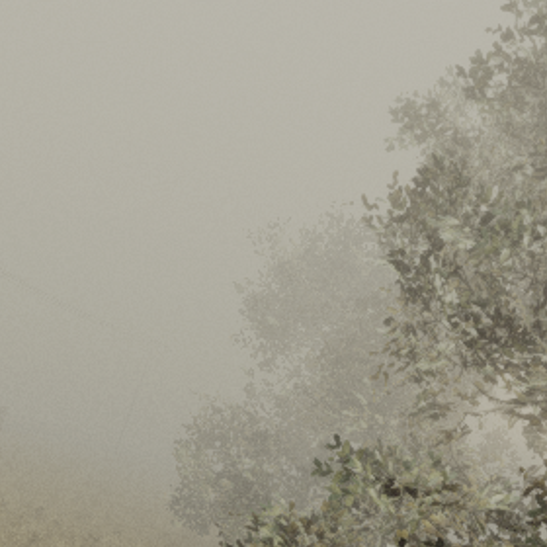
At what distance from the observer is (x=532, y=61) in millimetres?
8259

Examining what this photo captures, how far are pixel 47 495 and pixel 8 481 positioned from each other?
77.0 inches

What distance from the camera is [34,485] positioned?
26.6 meters

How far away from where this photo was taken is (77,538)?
1777 centimetres

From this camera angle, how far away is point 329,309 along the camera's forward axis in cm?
2385

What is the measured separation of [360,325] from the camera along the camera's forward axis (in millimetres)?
20751

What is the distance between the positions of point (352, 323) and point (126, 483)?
2563 centimetres

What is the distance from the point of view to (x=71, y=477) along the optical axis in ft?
110

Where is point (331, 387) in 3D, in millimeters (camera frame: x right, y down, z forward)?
(1857, 3991, 20971)

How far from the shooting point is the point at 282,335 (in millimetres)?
23698
